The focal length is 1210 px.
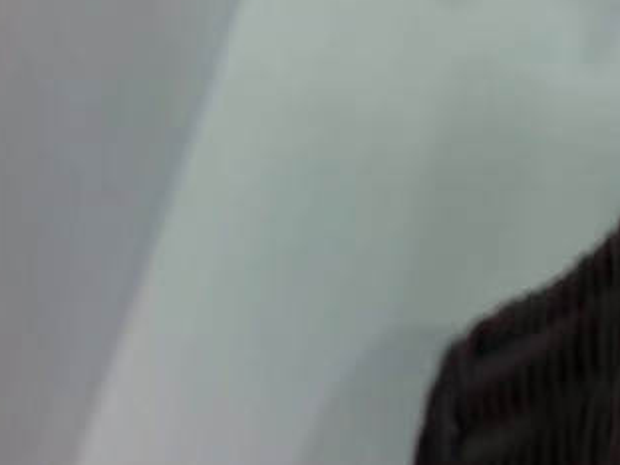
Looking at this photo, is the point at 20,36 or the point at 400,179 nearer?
the point at 20,36

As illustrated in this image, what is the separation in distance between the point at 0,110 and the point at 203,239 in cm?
16.7

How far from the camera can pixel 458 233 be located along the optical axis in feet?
1.532

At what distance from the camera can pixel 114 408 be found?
1.399 ft

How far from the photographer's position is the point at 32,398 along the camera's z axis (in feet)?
1.195

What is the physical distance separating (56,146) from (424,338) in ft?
0.532

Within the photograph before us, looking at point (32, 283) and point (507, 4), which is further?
point (507, 4)

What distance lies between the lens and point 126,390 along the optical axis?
43.0 centimetres

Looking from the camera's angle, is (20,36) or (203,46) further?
(203,46)

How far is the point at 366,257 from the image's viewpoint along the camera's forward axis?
46.2 centimetres

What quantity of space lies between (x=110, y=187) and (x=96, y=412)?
80mm

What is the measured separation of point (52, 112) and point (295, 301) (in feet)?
0.471

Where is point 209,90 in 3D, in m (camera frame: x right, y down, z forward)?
(-0.041, -0.059, 0.498)

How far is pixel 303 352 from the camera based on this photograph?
1.447ft

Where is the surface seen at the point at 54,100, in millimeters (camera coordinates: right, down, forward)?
(-71, -37, 339)

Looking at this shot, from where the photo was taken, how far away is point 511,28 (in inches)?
20.49

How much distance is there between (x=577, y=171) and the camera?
481mm

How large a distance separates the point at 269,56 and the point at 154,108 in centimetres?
9.6

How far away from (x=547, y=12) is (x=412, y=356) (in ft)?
0.585

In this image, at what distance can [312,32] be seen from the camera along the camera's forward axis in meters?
0.521

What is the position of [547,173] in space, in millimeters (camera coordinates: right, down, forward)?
(95, -23, 481)
